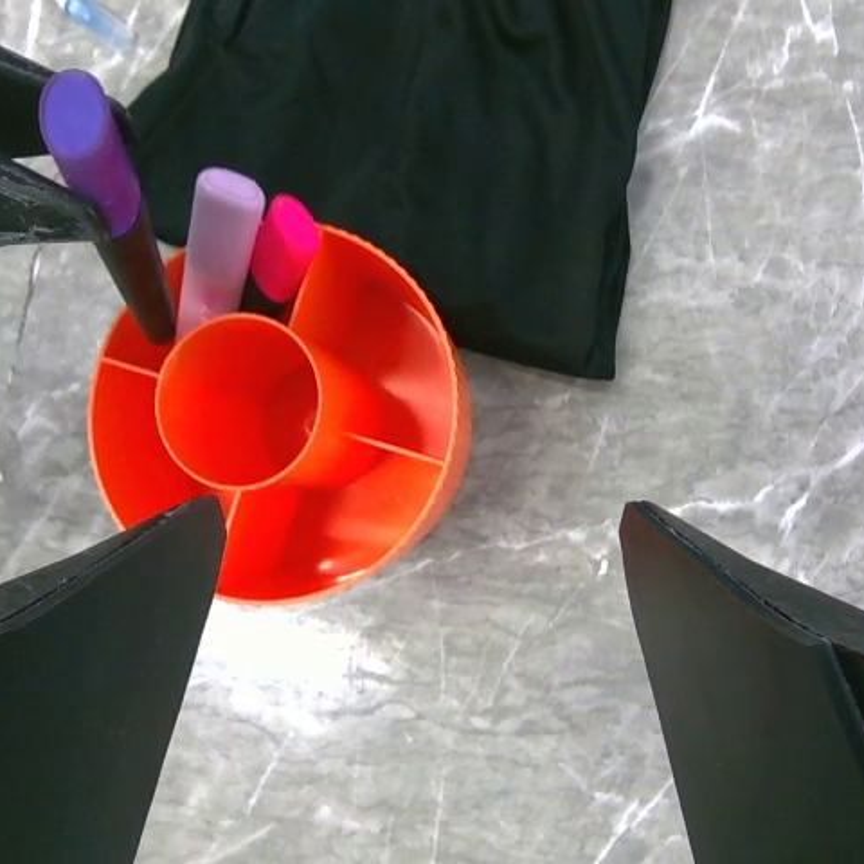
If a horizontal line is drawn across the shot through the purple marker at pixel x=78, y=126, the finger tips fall below it.
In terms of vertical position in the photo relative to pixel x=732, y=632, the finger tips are further up.
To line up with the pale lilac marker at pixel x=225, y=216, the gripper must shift left.
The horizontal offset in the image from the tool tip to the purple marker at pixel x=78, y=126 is 81 mm left.
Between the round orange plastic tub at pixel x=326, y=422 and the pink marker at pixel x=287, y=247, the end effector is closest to the round orange plastic tub.
